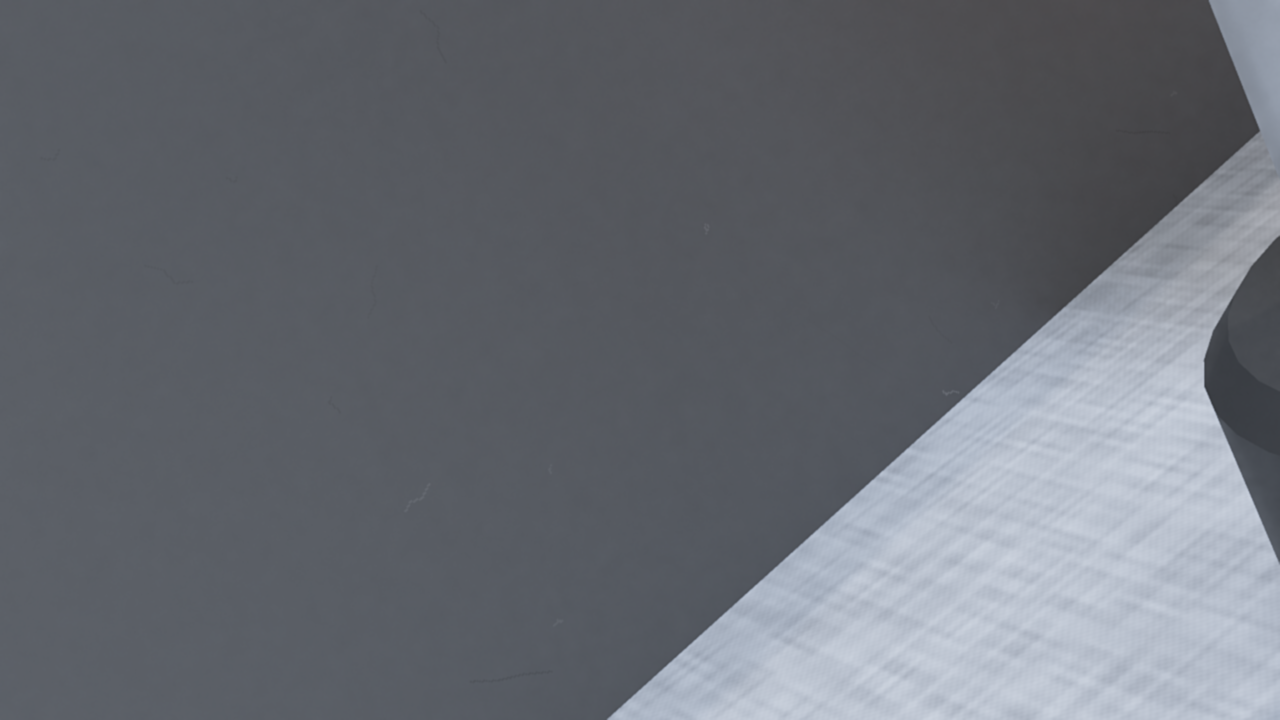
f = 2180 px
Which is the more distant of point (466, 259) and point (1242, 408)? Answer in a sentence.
Point (466, 259) is deeper.
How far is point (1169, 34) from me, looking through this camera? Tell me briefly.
Roughly 13.5 inches.
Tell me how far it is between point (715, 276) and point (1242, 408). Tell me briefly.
Estimated: 3.8 inches.
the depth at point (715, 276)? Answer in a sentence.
It's about 11.5 inches away.
